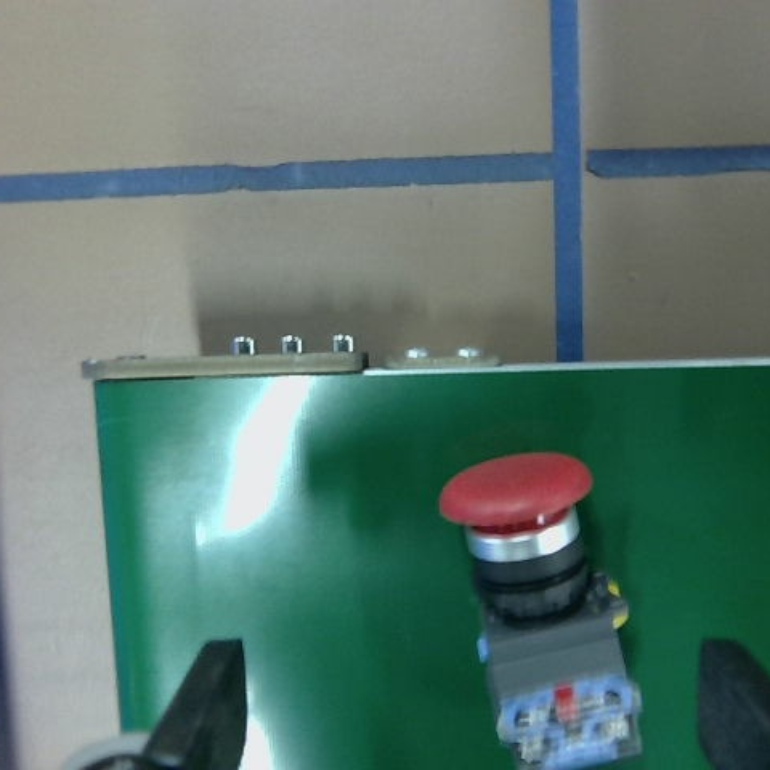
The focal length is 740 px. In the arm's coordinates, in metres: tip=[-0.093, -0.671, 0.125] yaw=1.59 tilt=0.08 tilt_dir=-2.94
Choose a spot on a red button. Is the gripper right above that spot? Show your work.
Red button: pixel (515, 493)
Going straight down, the gripper lands at: (469, 580)
Offset right in the picture ≈ 0.013 m
Offset up in the picture ≈ 0.027 m
Picture right, in the arm's axes = (cos(yaw), sin(yaw)) = (cos(1.59), sin(1.59)) = (-0.019, 1.000)
Picture up, in the arm's axes = (-sin(yaw), cos(yaw)) = (-1.000, -0.019)
Move = offset right × picture right + offset up × picture up = 0.013 × (-0.019, 1.000) + 0.027 × (-1.000, -0.019) = (-0.027, 0.012) m
New position = tip + move = (-0.093, -0.671) + (-0.027, 0.012) = (-0.120, -0.659) m
Length of the move = √((-0.027)² + 0.012²) = 0.030 m
Lined up (within 0.02 m)? 0.030 ≥ 0.02, so no
